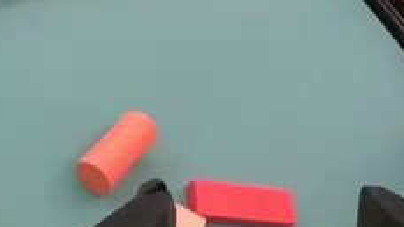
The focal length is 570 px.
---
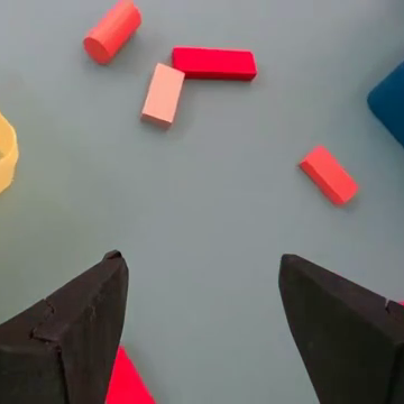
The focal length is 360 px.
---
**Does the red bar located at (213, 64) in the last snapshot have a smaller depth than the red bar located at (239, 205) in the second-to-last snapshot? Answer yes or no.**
yes

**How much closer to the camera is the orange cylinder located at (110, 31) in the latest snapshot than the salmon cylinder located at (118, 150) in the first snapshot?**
53 mm

